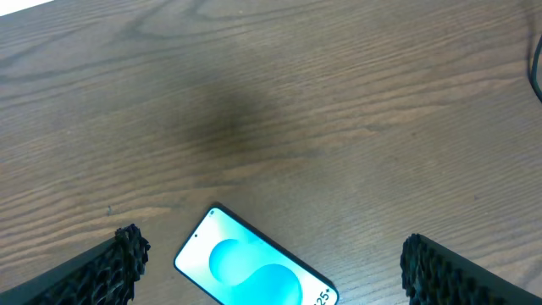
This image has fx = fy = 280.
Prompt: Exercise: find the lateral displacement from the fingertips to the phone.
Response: Left by 29 mm

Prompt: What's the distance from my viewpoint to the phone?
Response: 274 mm

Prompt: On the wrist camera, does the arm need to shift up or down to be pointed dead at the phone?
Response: Down

